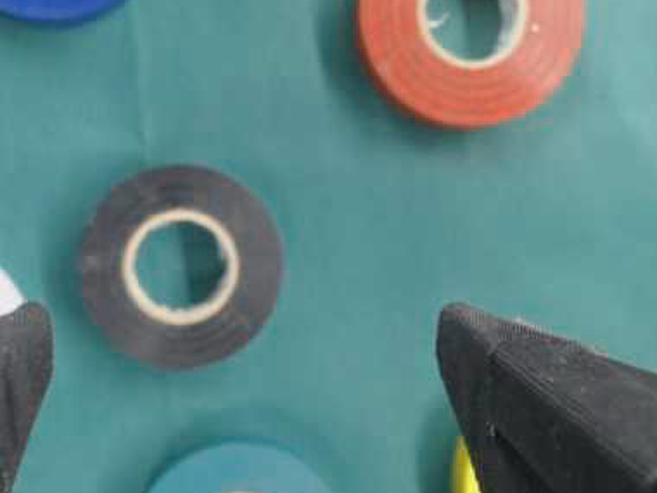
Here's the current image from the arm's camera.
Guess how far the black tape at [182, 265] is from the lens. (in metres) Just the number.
0.378
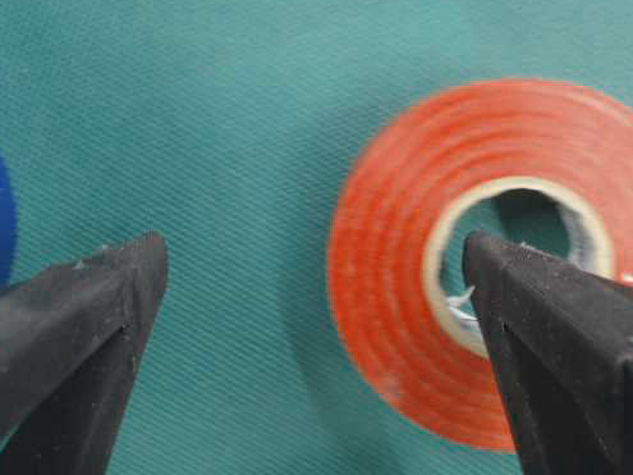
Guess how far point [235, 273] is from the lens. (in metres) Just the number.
0.185
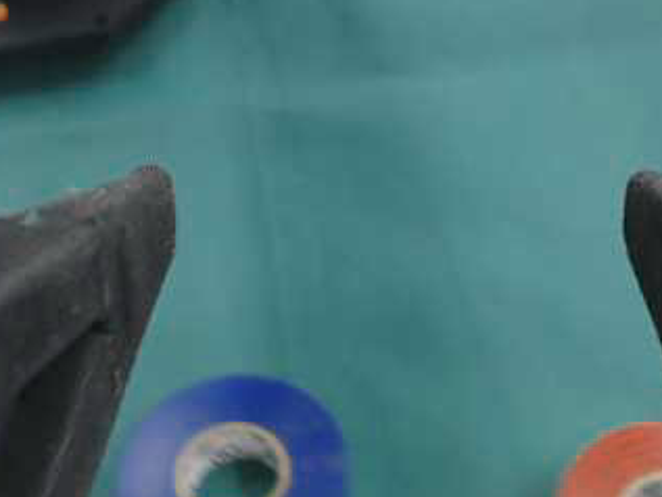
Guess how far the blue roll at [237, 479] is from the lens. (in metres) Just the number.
0.454
